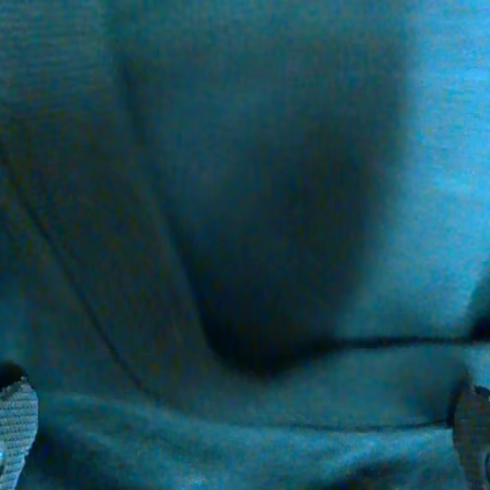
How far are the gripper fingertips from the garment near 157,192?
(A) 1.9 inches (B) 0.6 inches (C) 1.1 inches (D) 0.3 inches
(A)
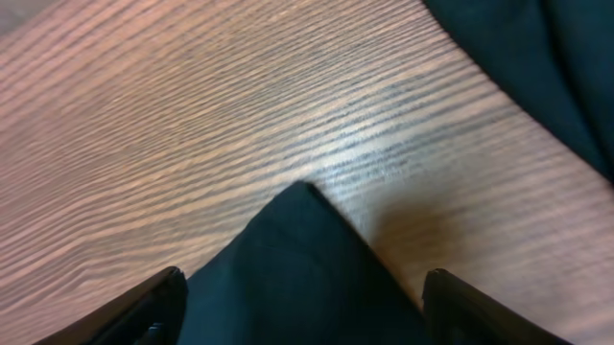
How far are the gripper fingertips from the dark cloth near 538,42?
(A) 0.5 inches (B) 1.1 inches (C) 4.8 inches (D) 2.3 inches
(C)
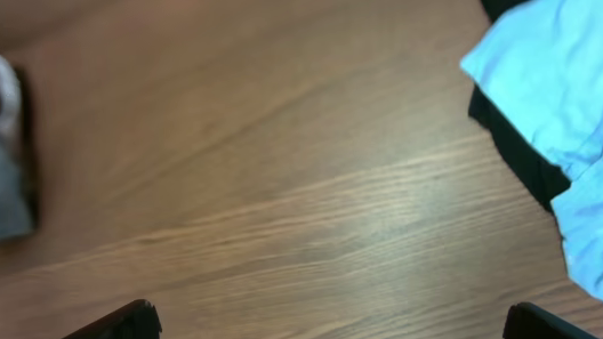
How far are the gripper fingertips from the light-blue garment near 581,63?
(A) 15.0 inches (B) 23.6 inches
(A)
